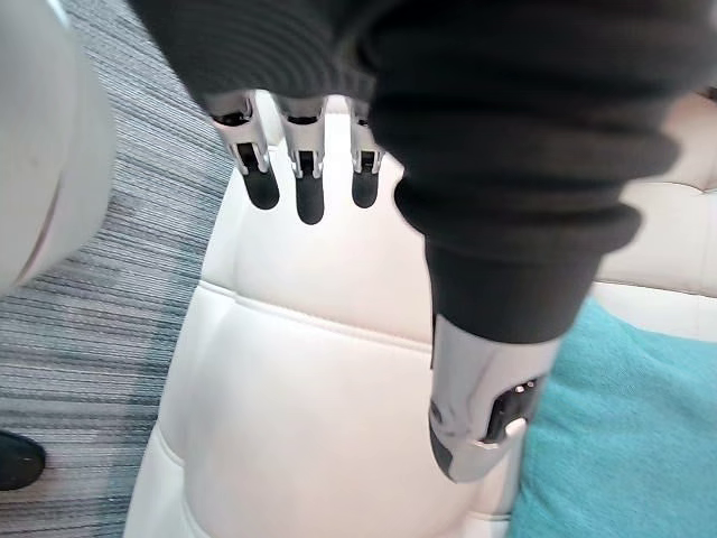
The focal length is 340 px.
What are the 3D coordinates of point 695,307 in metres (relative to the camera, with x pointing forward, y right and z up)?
(0.532, 0.517, -0.049)

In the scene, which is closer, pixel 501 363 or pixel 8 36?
pixel 501 363

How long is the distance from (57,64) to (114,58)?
0.375 meters

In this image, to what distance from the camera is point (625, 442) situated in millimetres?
357

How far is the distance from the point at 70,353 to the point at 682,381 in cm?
75.2

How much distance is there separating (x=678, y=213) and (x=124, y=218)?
878mm

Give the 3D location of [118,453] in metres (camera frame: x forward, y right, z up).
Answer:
(0.498, -0.363, -0.258)

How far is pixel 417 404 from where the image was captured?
0.305m

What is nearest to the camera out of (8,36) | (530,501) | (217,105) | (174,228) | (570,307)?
(570,307)

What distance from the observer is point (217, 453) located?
0.285m

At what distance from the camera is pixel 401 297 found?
294 millimetres

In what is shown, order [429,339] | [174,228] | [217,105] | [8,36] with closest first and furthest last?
1. [217,105]
2. [8,36]
3. [429,339]
4. [174,228]

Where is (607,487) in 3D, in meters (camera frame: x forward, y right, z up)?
(0.353, 0.252, -0.219)

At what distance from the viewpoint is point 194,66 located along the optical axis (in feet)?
0.225

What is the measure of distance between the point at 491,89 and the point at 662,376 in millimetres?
459

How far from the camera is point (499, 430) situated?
74 mm

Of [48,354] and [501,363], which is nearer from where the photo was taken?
[501,363]

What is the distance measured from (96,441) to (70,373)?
0.105 metres

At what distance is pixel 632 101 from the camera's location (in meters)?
0.044

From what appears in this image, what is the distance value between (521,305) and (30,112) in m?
0.274

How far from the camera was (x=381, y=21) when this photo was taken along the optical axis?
4.7 cm

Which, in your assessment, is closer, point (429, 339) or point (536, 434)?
point (429, 339)

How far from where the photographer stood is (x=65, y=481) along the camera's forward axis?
0.465 metres
